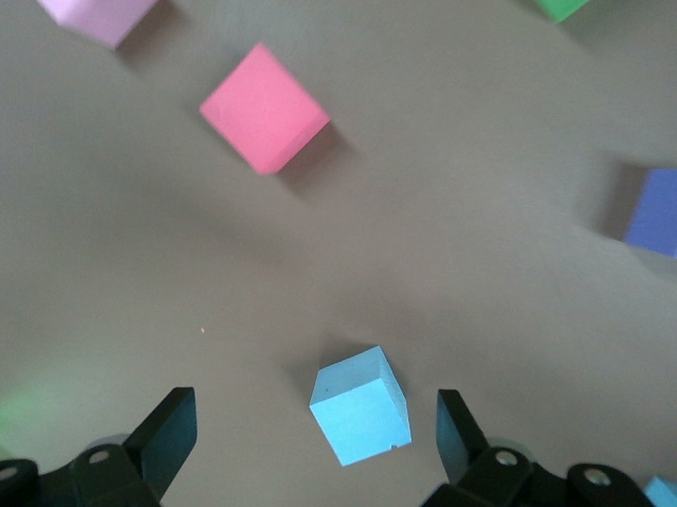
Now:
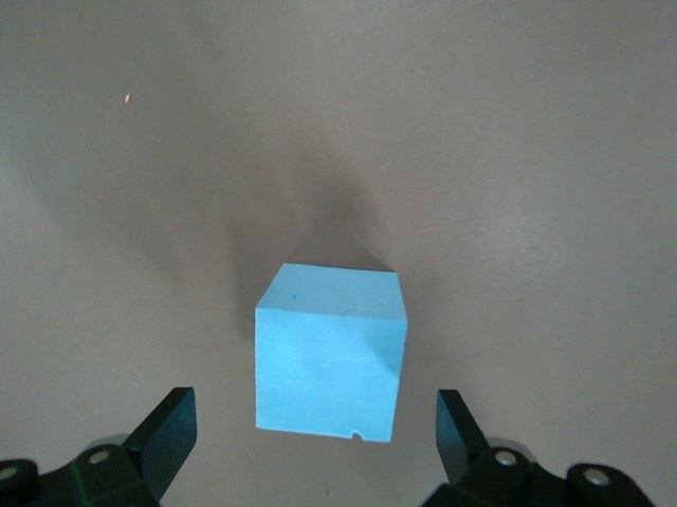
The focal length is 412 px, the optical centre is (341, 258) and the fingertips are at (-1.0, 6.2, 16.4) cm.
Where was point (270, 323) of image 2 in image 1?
[321, 410]
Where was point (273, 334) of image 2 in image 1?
[325, 414]
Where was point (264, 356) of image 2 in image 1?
[326, 427]
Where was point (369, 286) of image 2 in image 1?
[366, 362]
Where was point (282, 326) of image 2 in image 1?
[327, 408]
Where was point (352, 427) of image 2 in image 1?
[390, 441]
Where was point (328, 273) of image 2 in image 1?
[342, 365]
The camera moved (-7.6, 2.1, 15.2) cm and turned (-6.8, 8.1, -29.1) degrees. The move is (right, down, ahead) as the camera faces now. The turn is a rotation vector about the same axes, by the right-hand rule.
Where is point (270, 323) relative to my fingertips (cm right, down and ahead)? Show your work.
In image 1: (321, 410)
Lens distortion: small
Corrected for the turn = (321, 410) rotated by (6.8, -8.1, 29.1) degrees = (206, 319)
Disparity in x = 206 - 270 = -64 px
Pixels from centre = 206 - 341 = -135 px
Depth = (focal length * move right - pixels from centre * move ahead) / disparity = (412 * (-7.6) - (-135) * 15.2) / (-64) = (-3131.2 - (-2052)) / (-64) = -1079.2 / (-64) = 16.9 cm
Right of the camera = (x - centre x) * depth / focal length = (270 - 341) * 16.9 / 412 = -2.9 cm
Down from the camera = (y - centre y) * depth / focal length = (323 - 258) * 16.9 / 412 = 2.7 cm
From the fingertips = (right, down, depth) - fingertips = (-2.9, 2.7, 16.9) - (-1.0, 6.2, 16.4) = (-1.9, -3.5, 0.5) cm
Between the fingers? no
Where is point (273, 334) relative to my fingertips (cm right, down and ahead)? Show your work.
In image 1: (325, 414)
Lens distortion: small
Corrected for the turn = (325, 414) rotated by (6.8, -8.1, 29.1) degrees = (208, 324)
Disparity in x = 208 - 273 = -65 px
Pixels from centre = 208 - 341 = -133 px
Depth = (focal length * move right - pixels from centre * move ahead) / disparity = (412 * (-7.6) - (-133) * 15.2) / (-65) = (-3131.2 - (-2021.6)) / (-65) = -1109.6 / (-65) = 17.1 cm
Right of the camera = (x - centre x) * depth / focal length = (273 - 341) * 17.1 / 412 = -2.8 cm
Down from the camera = (y - centre y) * depth / focal length = (334 - 258) * 17.1 / 412 = 3.2 cm
From the fingertips = (right, down, depth) - fingertips = (-2.8, 3.2, 17.1) - (-1.0, 6.2, 16.4) = (-1.8, -3.0, 0.7) cm
Between the fingers? no
